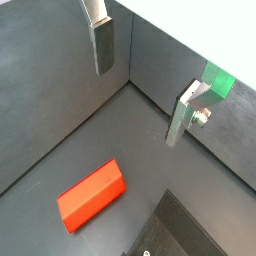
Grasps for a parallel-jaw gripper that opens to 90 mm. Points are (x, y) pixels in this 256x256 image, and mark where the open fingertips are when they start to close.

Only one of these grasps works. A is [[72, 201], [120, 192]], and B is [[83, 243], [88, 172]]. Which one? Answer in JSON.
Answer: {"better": "B", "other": "too_narrow"}

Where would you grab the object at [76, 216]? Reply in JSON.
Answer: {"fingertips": [[87, 172], [104, 226]]}

